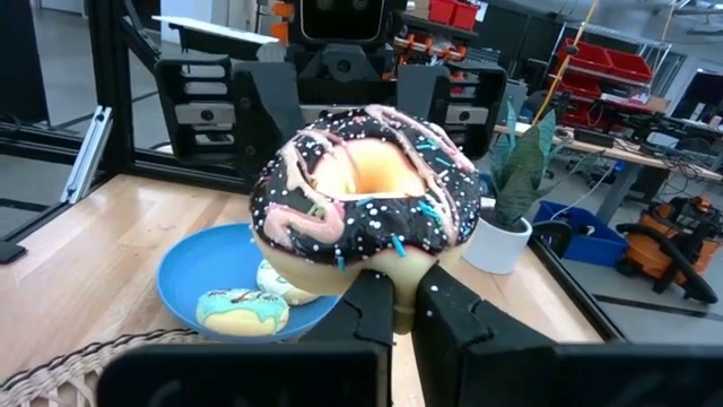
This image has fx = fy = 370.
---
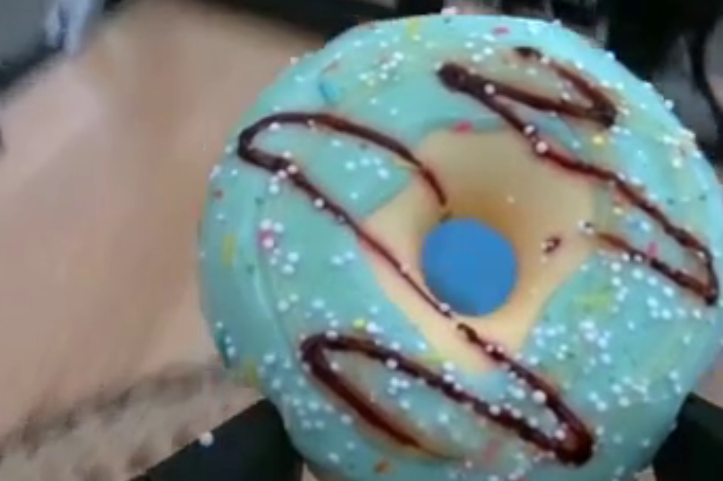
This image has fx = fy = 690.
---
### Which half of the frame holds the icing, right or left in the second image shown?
Right

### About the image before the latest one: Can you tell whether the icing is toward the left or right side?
Left

